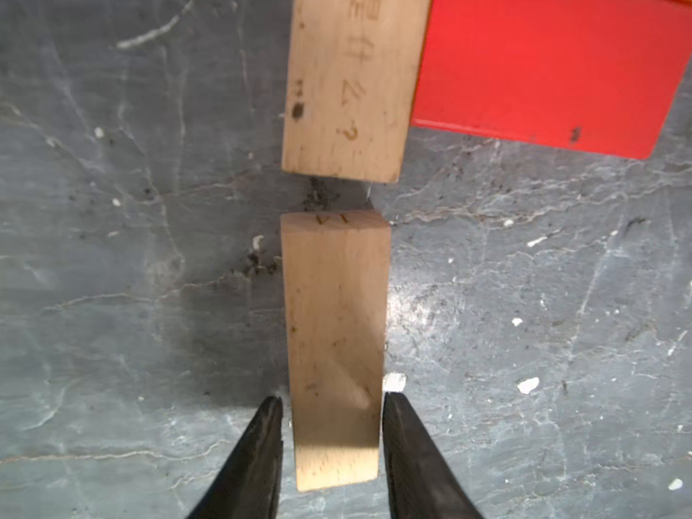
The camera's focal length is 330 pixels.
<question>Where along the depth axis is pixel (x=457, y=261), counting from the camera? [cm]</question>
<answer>10 cm</answer>
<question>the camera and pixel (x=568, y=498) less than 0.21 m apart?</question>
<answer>yep</answer>
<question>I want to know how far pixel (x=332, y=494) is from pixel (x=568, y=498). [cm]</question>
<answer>11 cm</answer>
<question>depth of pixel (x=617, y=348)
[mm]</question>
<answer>123 mm</answer>
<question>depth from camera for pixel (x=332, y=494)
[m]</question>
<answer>0.12 m</answer>
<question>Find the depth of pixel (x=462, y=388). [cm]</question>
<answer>12 cm</answer>
